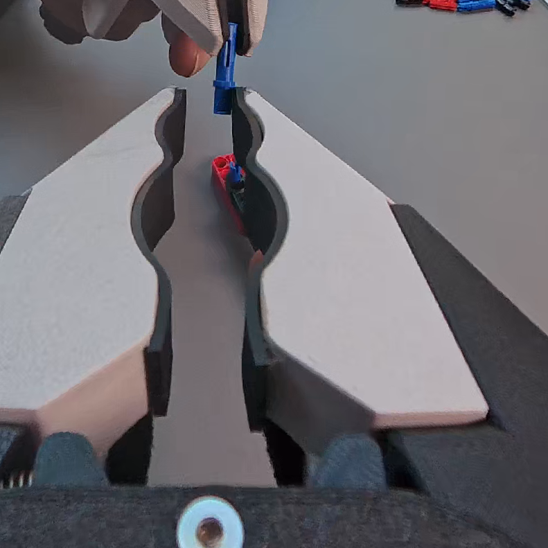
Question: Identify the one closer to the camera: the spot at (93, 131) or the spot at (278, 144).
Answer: spot at (278, 144)

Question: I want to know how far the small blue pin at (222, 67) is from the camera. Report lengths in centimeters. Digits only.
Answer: 14

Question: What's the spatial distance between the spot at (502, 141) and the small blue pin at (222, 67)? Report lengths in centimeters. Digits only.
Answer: 19

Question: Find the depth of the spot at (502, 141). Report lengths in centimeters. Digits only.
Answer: 28

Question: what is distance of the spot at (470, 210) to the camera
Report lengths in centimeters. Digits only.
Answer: 25

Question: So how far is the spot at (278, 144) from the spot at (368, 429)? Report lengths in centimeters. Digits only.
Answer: 6

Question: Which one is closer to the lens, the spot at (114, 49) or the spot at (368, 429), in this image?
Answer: spot at (368, 429)

